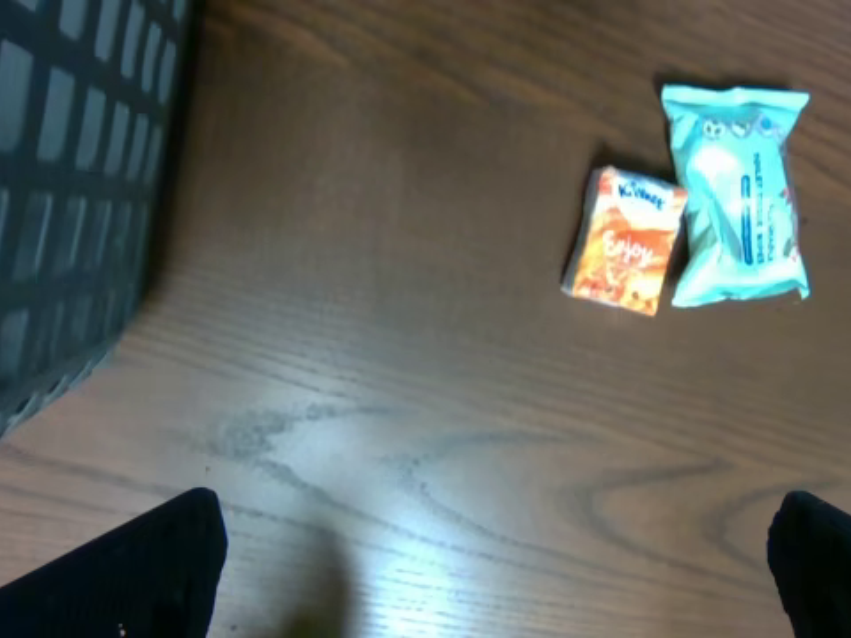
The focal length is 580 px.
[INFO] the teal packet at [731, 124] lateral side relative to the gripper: Right
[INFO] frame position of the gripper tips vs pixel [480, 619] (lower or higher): Higher
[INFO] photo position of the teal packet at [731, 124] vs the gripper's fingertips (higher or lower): Higher
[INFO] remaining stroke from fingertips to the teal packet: 255mm
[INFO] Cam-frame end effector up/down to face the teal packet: Up
